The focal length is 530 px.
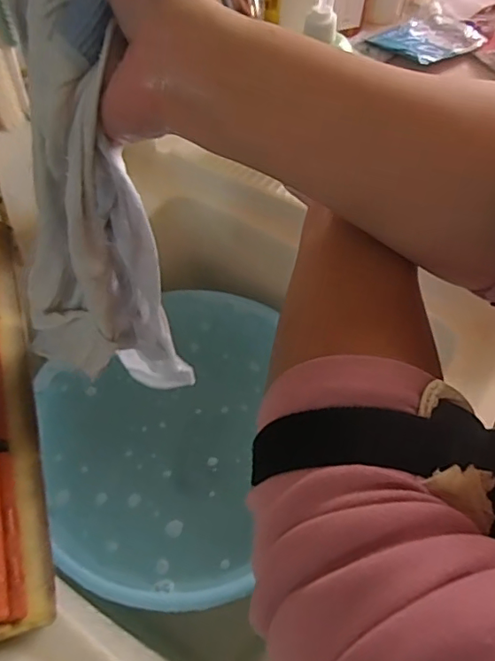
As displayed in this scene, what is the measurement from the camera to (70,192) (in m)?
0.277

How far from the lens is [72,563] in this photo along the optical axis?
0.492 m

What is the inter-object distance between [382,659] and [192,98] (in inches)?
8.19

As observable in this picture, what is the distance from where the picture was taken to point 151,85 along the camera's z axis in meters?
0.226

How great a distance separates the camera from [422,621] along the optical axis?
0.131m

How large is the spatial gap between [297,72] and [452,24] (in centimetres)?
69.1

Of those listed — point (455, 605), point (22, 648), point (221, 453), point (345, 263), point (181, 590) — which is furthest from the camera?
point (221, 453)

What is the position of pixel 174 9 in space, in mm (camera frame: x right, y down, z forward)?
(-30, -131, 215)

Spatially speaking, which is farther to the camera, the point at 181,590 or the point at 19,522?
the point at 181,590

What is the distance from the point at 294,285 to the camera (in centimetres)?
23.3

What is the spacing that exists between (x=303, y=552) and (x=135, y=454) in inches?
16.03

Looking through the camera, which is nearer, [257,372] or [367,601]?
[367,601]

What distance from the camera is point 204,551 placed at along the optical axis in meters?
0.497

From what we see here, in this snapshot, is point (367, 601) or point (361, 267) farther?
point (361, 267)

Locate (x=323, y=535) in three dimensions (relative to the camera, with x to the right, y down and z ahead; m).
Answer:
(0.023, 0.061, 0.160)

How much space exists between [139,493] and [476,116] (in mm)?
441

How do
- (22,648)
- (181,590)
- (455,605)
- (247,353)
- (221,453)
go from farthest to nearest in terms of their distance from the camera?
(247,353) > (221,453) > (181,590) > (22,648) > (455,605)

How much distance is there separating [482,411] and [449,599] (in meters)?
0.378

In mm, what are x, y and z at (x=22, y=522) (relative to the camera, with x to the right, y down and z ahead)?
(-160, 136, 383)

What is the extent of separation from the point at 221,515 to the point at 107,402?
6.62 inches

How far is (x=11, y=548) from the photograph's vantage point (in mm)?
365

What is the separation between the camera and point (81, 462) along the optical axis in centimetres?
53.6

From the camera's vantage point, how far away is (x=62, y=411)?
0.555 metres
